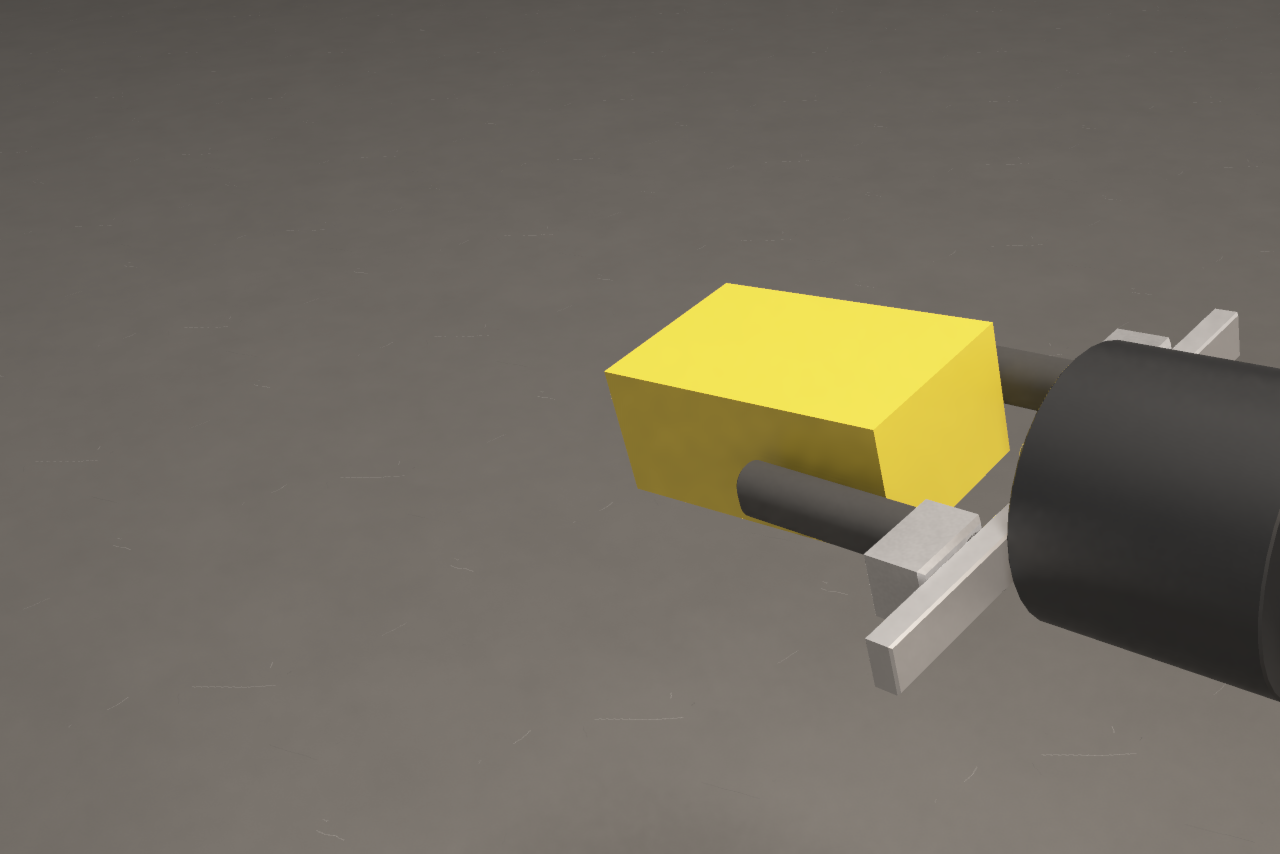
The distance from the camera to the surface at [865, 534] minus the distance to the surface at [1247, 486] comes out to 5 cm.
The block located at [811, 399] has a depth from the camera of 31 cm.
The surface at [1034, 435] sits 27 cm from the camera.
Relative to the camera, the surface at [572, 563] sits at a depth of 78 cm.
Of the two, the surface at [120, 770] and the surface at [1242, 351], the farther is the surface at [1242, 351].
Seen from the camera, the surface at [1217, 385] lies at a depth of 25 cm.
